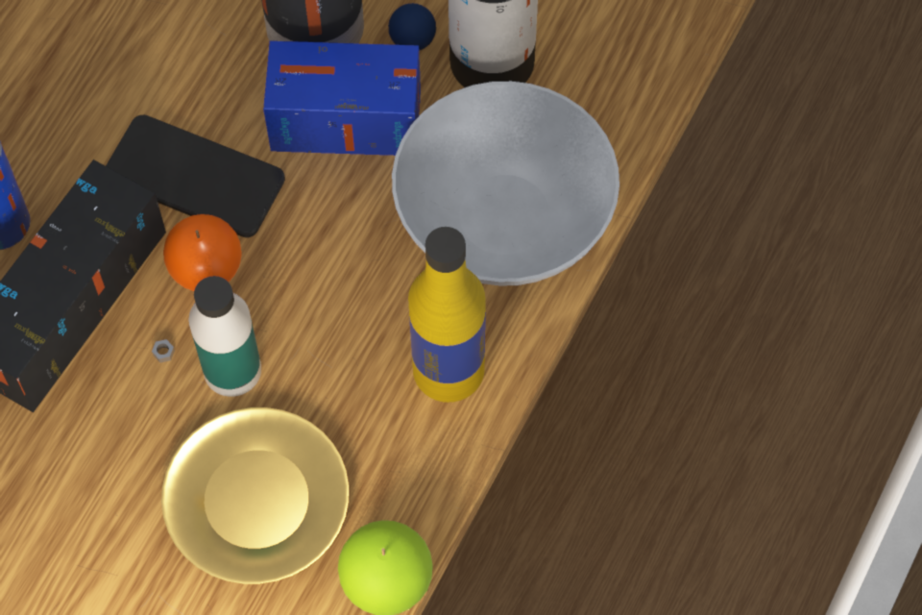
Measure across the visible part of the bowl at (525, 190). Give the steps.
Real span: about 18.6 cm
Endpoints: (409, 127), (602, 232)
Apparent span = sqrt((602 - 409)^2 + (232 - 127)^2) = 220 px
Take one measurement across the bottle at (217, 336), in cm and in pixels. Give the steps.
Real span: about 4.7 cm
Endpoints: (195, 343), (252, 328)
Apparent span = sqrt((252 - 195)^2 + (343 - 328)^2) = 59 px
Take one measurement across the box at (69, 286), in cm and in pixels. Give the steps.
Real span: about 8.9 cm
Endpoints: (22, 252), (105, 313)
Apparent span = sqrt((105 - 22)^2 + (313 - 252)^2) = 103 px
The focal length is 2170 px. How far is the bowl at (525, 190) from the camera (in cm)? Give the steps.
Depth = focal length * real span / apparent span = 2170 * 18.6 / 220 = 183.5 cm
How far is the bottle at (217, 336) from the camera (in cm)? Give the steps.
Depth = focal length * real span / apparent span = 2170 * 4.7 / 59 = 172.9 cm
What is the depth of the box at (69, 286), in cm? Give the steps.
Depth = focal length * real span / apparent span = 2170 * 8.9 / 103 = 187.5 cm
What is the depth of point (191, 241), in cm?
179.2
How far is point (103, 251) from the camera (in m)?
1.774
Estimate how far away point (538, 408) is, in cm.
251.2
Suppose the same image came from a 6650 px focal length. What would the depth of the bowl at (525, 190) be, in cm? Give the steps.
Depth = focal length * real span / apparent span = 6650 * 18.6 / 220 = 562.2 cm
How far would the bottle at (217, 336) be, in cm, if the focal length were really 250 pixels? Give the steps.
Depth = focal length * real span / apparent span = 250 * 4.7 / 59 = 19.9 cm
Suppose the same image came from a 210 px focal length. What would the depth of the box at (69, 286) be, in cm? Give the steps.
Depth = focal length * real span / apparent span = 210 * 8.9 / 103 = 18.1 cm
